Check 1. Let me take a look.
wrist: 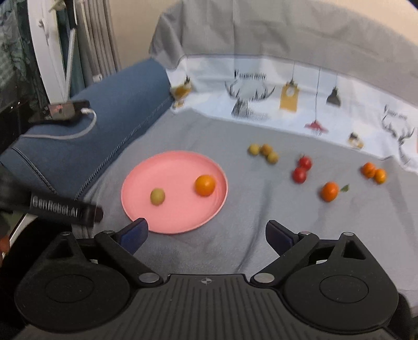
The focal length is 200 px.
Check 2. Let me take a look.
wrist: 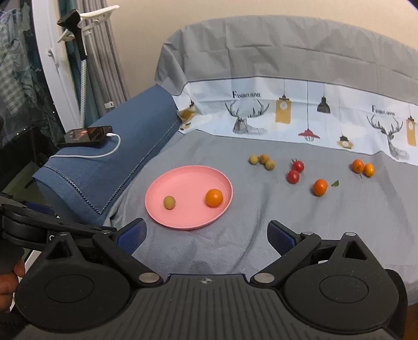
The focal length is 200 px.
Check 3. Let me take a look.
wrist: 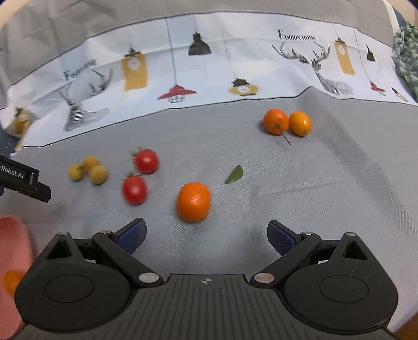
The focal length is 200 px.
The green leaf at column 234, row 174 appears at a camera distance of 233 millimetres.
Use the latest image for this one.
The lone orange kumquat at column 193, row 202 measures 34 millimetres across.
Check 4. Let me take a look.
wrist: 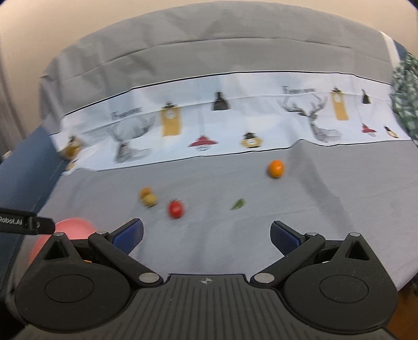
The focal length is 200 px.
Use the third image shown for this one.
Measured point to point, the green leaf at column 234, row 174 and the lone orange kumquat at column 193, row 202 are 74 millimetres apart.
